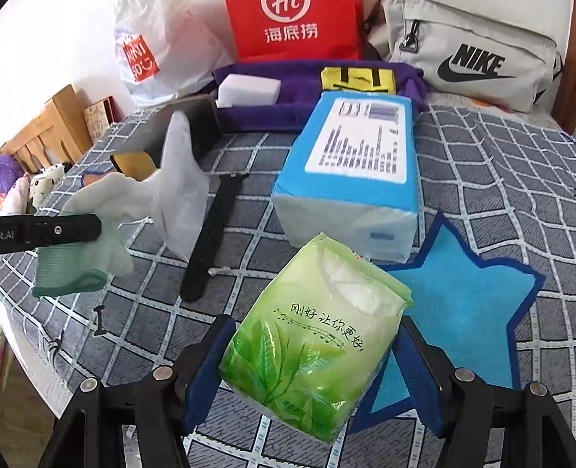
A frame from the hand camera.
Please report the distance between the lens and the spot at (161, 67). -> About 40.3 cm.
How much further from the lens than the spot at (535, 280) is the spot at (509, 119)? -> About 15.8 cm.
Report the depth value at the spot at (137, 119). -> About 46.6 cm.
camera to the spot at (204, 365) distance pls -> About 8.0 cm.
